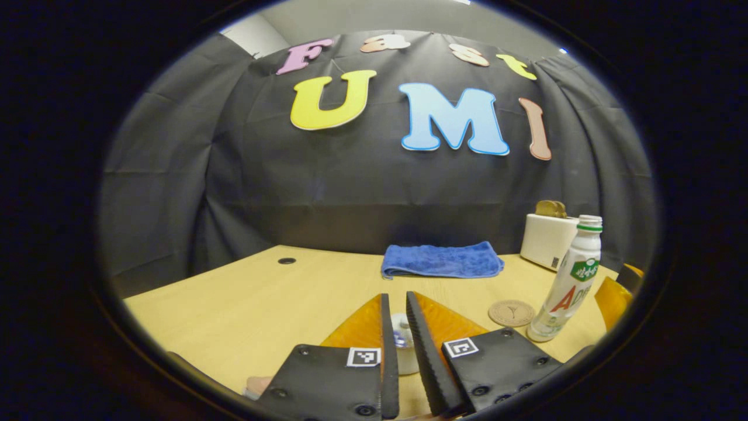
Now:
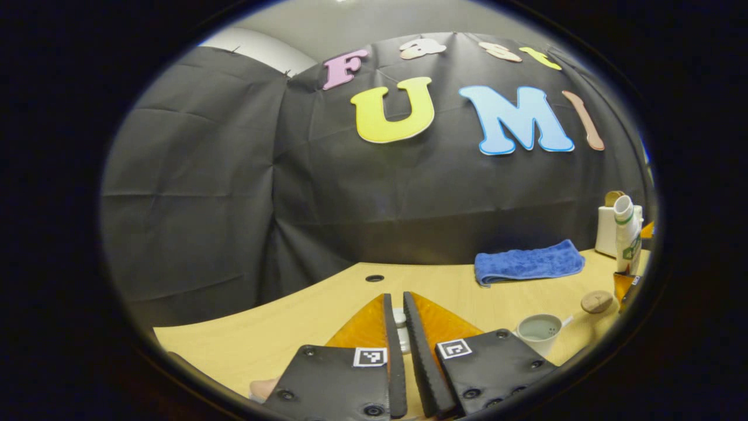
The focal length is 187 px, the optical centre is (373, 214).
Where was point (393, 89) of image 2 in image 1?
[336, 79]
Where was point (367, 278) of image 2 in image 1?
[279, 260]
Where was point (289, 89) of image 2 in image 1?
[248, 72]
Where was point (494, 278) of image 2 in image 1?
[397, 270]
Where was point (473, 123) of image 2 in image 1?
[403, 118]
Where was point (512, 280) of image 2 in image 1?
[416, 275]
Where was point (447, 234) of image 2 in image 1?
[358, 223]
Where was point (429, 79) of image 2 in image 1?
[374, 73]
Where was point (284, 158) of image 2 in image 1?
[222, 138]
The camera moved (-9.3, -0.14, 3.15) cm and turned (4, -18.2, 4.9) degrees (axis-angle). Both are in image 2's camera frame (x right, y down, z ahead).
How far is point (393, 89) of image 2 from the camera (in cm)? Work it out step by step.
Match in image 1: (336, 79)
Lens distortion: too large to triangulate
Depth by eye ≈ 63.8 cm
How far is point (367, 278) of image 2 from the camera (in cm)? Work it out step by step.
Match in image 1: (279, 260)
Lens distortion: too large to triangulate
Depth by eye ≈ 58.7 cm
